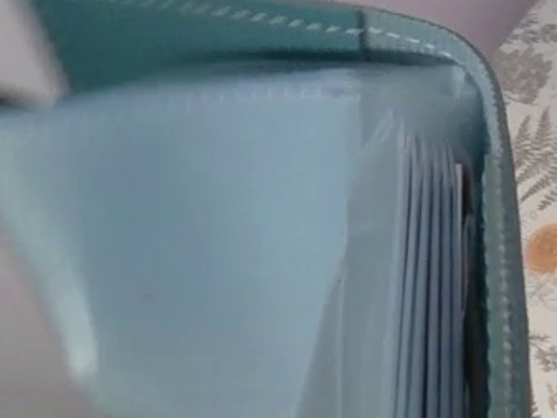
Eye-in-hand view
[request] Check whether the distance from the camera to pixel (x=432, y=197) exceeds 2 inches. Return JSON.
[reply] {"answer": true}
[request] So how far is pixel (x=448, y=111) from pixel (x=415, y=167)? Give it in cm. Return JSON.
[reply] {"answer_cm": 1}
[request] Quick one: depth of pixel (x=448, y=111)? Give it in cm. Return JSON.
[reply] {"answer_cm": 9}
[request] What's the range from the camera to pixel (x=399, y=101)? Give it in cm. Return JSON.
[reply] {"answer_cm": 10}
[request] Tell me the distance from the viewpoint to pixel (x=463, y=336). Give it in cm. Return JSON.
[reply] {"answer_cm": 8}
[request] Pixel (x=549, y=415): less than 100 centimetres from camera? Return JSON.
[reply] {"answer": true}
